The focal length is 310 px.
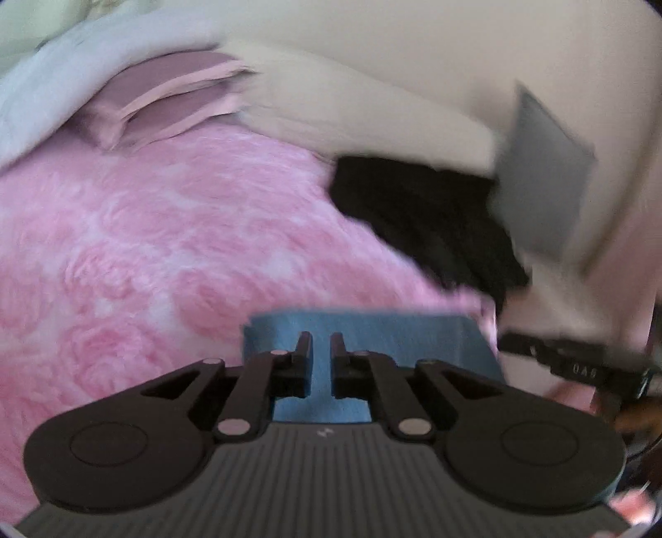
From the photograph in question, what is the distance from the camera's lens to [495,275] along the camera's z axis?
45.8 cm

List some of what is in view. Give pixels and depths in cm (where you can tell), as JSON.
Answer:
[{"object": "pale blanket", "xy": [63, 74]}, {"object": "fluffy pink blanket", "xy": [164, 248], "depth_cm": 33.8}, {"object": "cream cushion", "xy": [372, 114], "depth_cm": 69.6}, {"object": "folded blue cloth", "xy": [372, 330], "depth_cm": 24.8}, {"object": "grey flat panel", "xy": [543, 178], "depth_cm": 60.9}, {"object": "crumpled black garment", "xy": [423, 218], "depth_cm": 49.2}]

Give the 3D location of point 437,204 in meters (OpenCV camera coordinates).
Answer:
(0.187, -0.115, 0.509)

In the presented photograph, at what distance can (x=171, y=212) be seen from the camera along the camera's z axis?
1.296 feet

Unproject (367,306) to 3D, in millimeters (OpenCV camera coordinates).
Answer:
(46, 41, 369)

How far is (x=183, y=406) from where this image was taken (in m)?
0.066

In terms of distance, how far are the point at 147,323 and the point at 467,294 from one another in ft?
1.423

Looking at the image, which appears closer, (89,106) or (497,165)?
(89,106)

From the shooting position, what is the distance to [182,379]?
8.2cm

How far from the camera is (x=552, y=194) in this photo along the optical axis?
0.624 metres

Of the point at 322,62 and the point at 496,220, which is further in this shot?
the point at 322,62

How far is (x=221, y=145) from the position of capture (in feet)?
2.083

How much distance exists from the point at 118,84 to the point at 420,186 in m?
0.632

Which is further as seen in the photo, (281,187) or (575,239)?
(575,239)

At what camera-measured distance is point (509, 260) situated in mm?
487

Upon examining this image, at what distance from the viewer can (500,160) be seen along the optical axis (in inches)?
25.83

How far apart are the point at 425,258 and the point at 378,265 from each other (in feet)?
0.245

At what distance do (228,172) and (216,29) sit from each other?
0.461 metres
